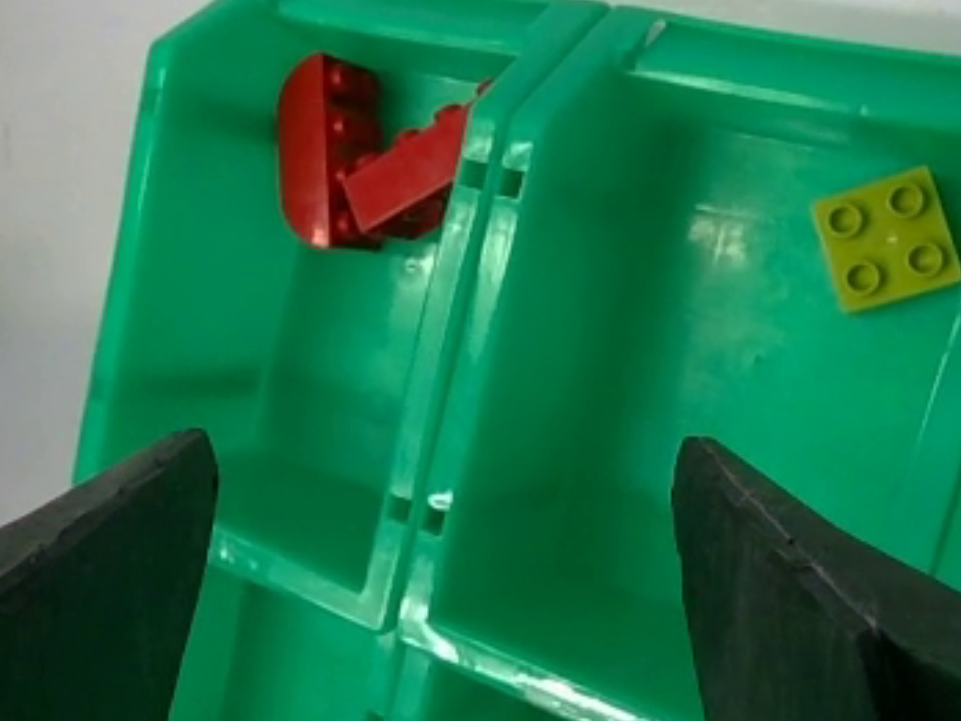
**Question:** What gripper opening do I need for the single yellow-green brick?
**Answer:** 0.031 metres

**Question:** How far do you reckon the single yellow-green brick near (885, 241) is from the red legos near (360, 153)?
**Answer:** 0.167 metres

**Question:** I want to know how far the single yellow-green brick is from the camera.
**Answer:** 0.283 metres

